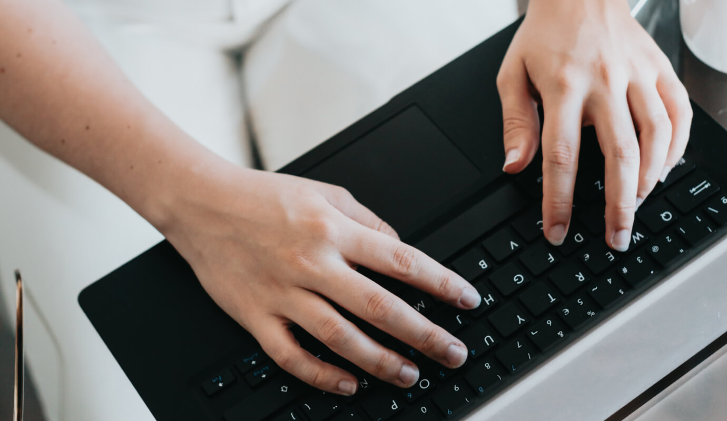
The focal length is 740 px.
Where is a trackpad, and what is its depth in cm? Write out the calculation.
Position in the image: (399, 169)
Endpoints: (303, 173), (473, 166)
Size in the image = sqrt((473 - 303)^2 + (173 - 166)^2) = 170 px
Actual size ≈ 9.0 cm
Distance from the camera = focal length * actual size / size in the image = 740 * 9.0 / 170 = 39.2 cm
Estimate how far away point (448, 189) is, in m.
0.383
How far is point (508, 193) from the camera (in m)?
0.375
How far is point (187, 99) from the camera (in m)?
0.447
